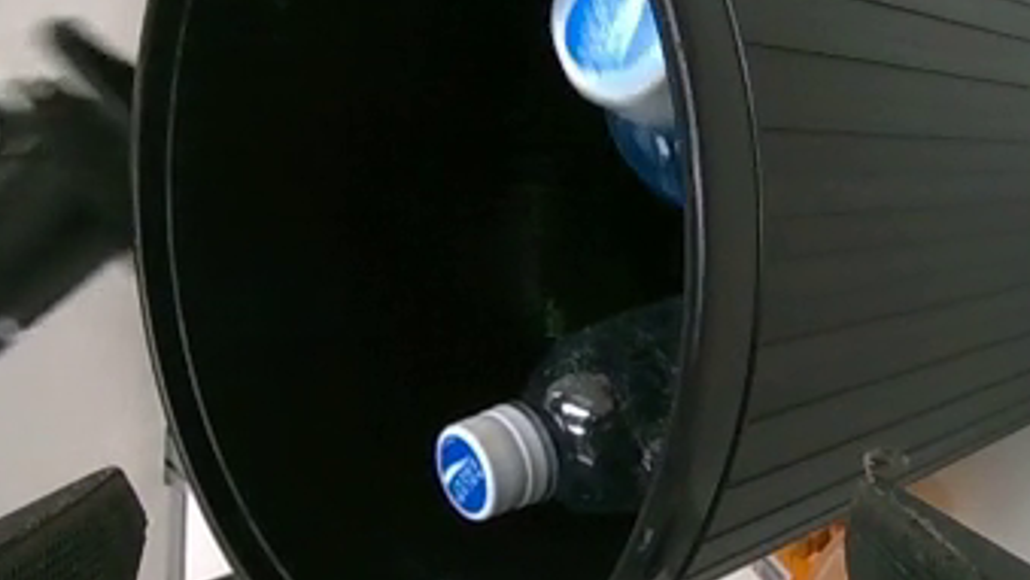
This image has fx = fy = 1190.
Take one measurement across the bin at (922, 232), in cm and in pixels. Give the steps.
Actual size ≈ 26.4 cm
Edge pixels: (141, 66), (959, 456)
Apparent size = √((959 − 141)² + (456 − 66)²) = 906 px
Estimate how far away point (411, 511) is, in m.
0.377
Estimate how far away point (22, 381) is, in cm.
91.9
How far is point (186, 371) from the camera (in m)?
0.374
